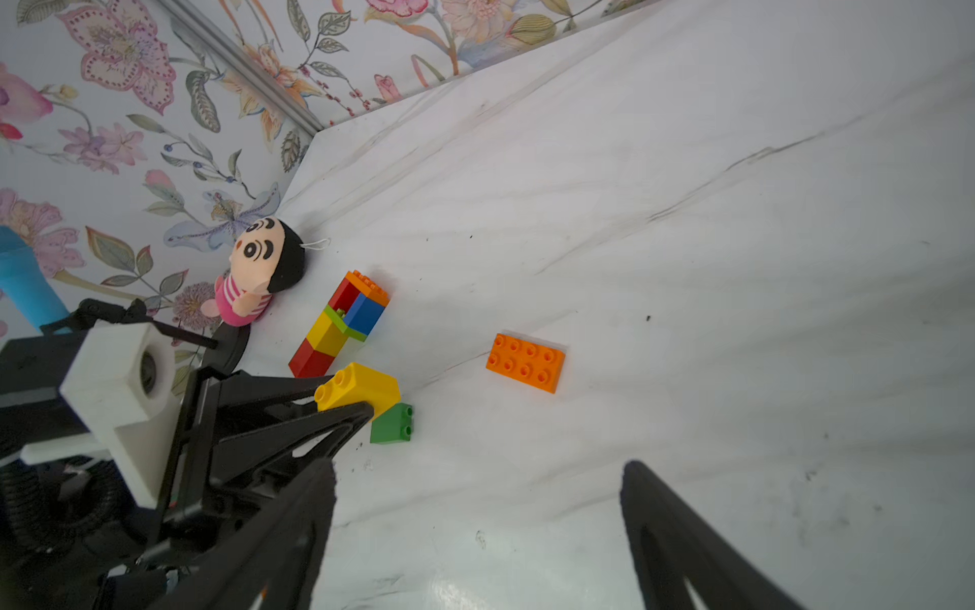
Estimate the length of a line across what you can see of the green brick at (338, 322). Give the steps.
Real size: about 6.2 cm
Edge pixels: (324, 311), (363, 342)
Apparent size = sqrt((363 - 324)^2 + (342 - 311)^2) = 50 px
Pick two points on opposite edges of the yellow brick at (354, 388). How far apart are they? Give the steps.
Real size: about 4.5 cm
Edge pixels: (323, 384), (400, 396)
Apparent size = sqrt((400 - 323)^2 + (396 - 384)^2) = 78 px
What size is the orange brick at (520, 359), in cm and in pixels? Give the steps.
Real size: about 6.5 cm
Edge pixels: (491, 349), (560, 373)
Apparent size = sqrt((560 - 491)^2 + (373 - 349)^2) = 73 px
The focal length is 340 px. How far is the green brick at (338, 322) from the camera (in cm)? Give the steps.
Distance from the camera = focal length * real size / apparent size = 340 * 6.2 / 50 = 42.2 cm
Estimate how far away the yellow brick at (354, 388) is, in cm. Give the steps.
Distance from the camera = focal length * real size / apparent size = 340 * 4.5 / 78 = 19.6 cm
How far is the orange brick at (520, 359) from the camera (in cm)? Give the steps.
Distance from the camera = focal length * real size / apparent size = 340 * 6.5 / 73 = 30.3 cm
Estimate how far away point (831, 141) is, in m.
0.240
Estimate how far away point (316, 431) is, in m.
0.191
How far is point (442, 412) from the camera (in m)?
0.322
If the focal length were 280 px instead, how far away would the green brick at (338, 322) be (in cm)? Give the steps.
Distance from the camera = focal length * real size / apparent size = 280 * 6.2 / 50 = 34.7 cm
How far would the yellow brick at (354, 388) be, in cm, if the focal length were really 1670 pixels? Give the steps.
Distance from the camera = focal length * real size / apparent size = 1670 * 4.5 / 78 = 96.3 cm
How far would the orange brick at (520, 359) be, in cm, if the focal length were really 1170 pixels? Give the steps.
Distance from the camera = focal length * real size / apparent size = 1170 * 6.5 / 73 = 104.2 cm
